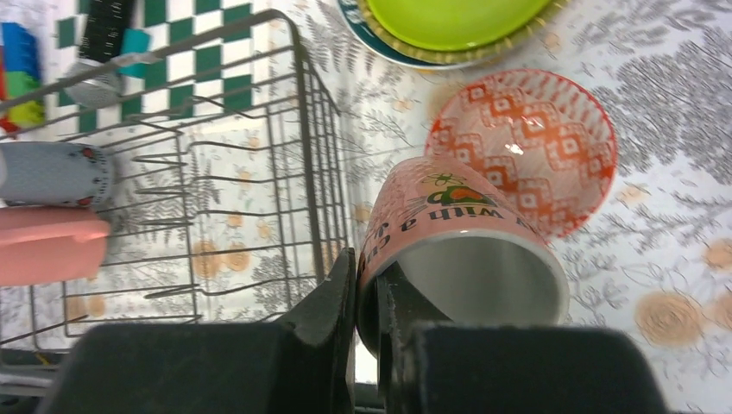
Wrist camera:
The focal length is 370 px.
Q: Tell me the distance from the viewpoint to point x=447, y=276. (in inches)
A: 6
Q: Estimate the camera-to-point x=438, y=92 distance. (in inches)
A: 12
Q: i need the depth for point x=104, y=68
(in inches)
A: 12
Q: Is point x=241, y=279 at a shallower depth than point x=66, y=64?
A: Yes
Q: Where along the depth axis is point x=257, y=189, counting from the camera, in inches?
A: 15
